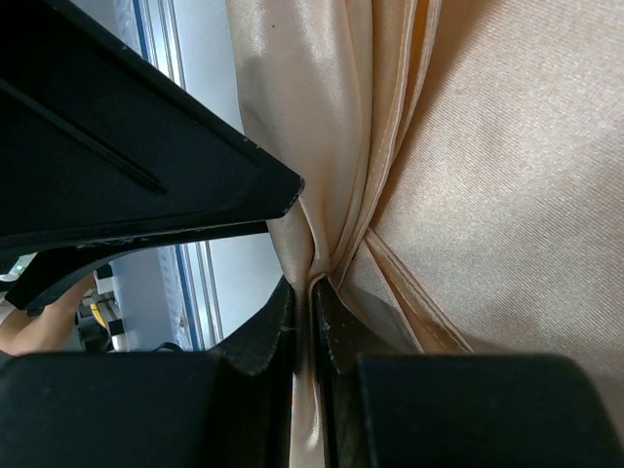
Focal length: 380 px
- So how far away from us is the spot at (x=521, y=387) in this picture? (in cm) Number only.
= 3.2
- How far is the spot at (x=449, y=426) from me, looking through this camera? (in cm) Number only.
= 3.0
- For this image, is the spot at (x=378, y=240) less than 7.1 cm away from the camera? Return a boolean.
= False
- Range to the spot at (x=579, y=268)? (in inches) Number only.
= 3.1
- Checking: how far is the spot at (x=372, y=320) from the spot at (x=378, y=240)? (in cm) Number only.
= 2.9
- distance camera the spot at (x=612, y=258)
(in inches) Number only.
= 2.9
